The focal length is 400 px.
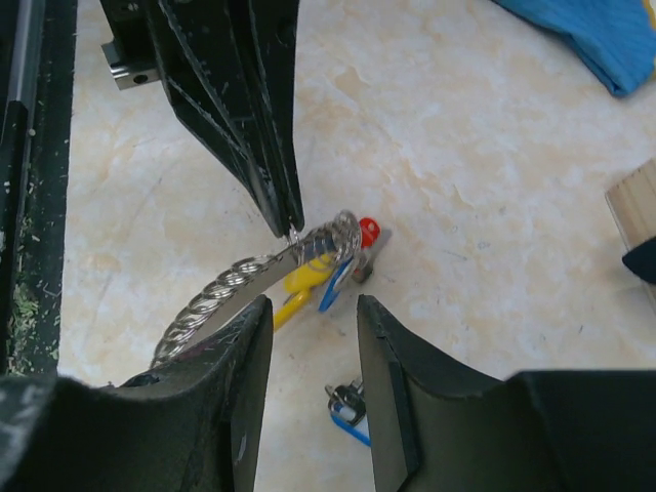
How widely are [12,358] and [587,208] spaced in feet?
1.472

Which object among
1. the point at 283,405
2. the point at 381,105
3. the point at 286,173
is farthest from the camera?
the point at 381,105

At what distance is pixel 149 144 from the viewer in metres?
0.327

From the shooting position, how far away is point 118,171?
31.6cm

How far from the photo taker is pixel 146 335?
10.55 inches

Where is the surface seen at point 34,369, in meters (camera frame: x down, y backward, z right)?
(0.082, -0.270, -0.200)

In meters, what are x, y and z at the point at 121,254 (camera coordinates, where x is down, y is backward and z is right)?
(0.004, -0.289, -0.150)

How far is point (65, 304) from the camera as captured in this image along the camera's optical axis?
27.3cm

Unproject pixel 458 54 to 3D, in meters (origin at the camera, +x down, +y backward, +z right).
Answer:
(-0.190, -0.390, 0.128)

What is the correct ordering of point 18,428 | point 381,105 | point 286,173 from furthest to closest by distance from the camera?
point 381,105 → point 286,173 → point 18,428

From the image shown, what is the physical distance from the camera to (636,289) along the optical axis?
0.997 feet

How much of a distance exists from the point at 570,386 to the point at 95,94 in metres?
0.407

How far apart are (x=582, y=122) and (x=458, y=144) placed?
126 mm

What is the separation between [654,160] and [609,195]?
4.5cm

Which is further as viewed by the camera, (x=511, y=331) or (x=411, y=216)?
(x=411, y=216)

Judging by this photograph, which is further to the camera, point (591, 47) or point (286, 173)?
point (591, 47)

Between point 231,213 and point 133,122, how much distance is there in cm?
12.3

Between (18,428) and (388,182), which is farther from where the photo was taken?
(388,182)

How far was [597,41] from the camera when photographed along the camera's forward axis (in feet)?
1.221

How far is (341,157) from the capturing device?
334 mm

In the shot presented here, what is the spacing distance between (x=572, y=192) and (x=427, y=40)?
20.0 centimetres

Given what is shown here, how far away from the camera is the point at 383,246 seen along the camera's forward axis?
305mm

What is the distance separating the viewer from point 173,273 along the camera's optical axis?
0.286 metres
